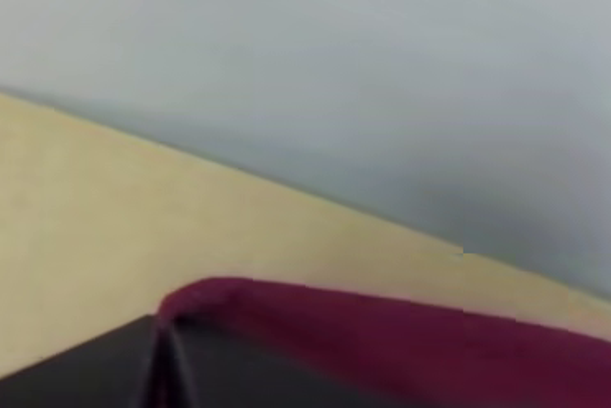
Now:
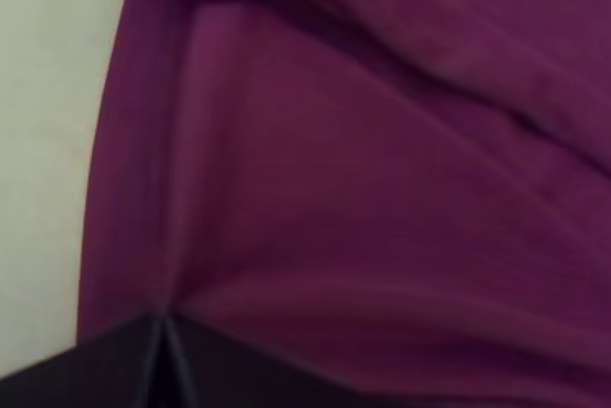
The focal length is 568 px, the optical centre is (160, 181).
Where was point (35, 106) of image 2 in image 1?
out of view
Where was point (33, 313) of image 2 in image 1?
out of view
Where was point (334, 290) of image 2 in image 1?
out of view
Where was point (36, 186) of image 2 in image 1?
out of view
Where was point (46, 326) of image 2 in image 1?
out of view
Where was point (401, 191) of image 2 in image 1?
out of view
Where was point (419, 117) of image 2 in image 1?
out of view
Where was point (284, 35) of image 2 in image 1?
out of view
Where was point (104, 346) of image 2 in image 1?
on the gripper
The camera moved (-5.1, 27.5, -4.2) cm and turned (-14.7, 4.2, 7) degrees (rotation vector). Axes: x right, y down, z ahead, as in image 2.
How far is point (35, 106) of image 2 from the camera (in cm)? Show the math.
Match in image 1: out of view, so can't triangulate
Depth by eye ~ 18.8 cm
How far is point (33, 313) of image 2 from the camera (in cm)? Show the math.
Match in image 1: out of view, so can't triangulate
Depth by eye ~ 16.8 cm
